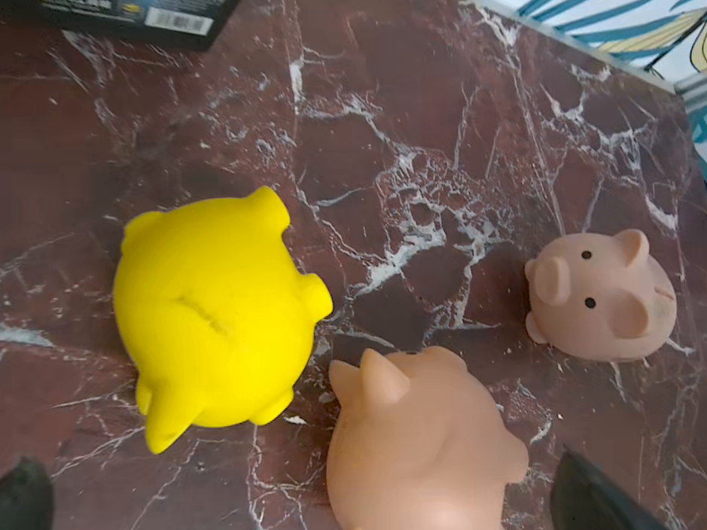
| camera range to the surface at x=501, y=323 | 48.2 centimetres |
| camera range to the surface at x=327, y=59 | 42.7 centimetres |
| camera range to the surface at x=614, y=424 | 54.0 centimetres |
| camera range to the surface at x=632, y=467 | 54.4 centimetres |
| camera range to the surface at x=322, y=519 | 35.6 centimetres |
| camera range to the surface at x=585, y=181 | 60.3 centimetres |
